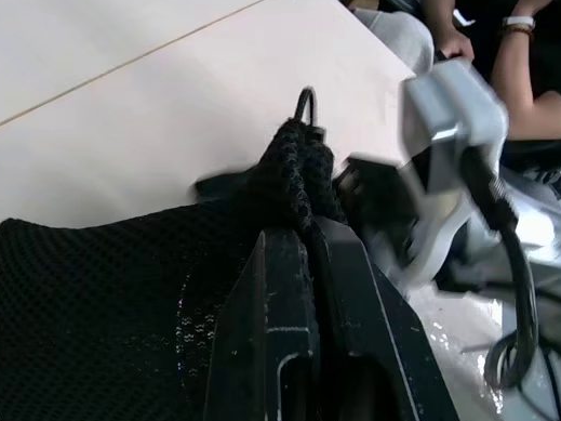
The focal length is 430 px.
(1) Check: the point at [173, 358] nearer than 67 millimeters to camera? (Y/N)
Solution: N
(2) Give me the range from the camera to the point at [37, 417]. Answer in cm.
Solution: 14.2
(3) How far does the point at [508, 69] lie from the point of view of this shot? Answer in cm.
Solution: 94.0
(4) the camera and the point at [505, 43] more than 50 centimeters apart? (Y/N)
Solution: Y
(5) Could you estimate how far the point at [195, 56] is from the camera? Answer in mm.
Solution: 354
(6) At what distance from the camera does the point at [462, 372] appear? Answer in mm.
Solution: 331
